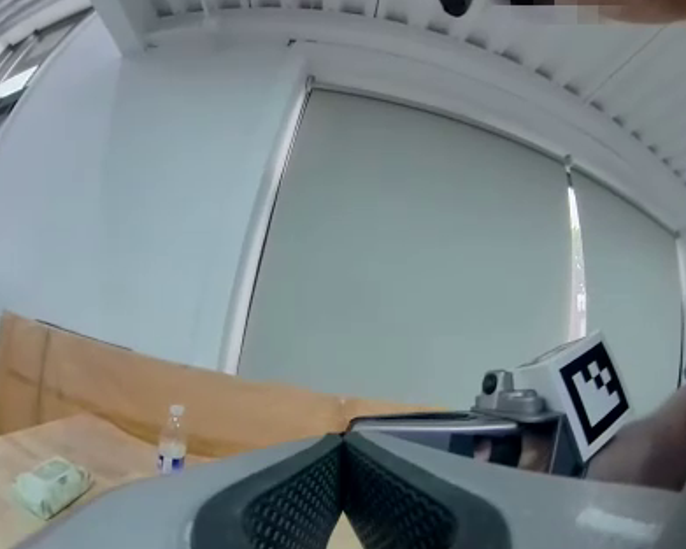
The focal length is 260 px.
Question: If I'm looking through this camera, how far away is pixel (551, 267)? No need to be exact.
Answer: roughly 49 inches

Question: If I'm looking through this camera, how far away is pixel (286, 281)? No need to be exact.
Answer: roughly 44 inches

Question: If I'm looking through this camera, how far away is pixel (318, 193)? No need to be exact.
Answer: roughly 49 inches

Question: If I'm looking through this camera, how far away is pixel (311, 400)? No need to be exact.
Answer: roughly 31 inches

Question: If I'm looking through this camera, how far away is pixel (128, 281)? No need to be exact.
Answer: roughly 35 inches

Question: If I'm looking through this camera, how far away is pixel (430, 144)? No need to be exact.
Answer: roughly 54 inches

